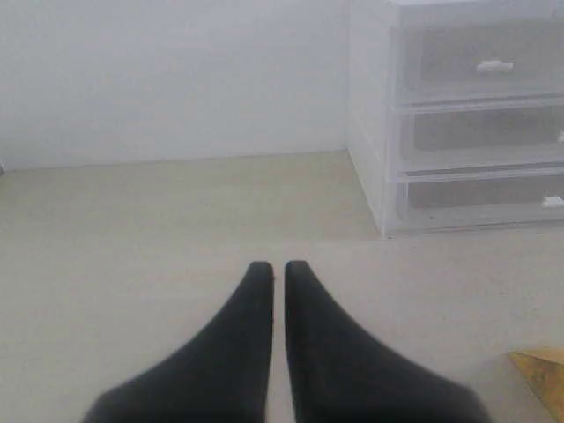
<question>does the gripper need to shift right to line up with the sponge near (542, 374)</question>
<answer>Yes.</answer>
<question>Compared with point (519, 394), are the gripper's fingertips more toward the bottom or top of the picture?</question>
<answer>Top.</answer>
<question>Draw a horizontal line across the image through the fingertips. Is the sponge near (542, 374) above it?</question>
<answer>No.</answer>
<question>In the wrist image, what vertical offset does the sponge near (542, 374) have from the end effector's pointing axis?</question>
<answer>Down: 6.2 in.</answer>
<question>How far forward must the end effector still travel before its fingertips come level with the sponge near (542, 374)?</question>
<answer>5.6 in.</answer>
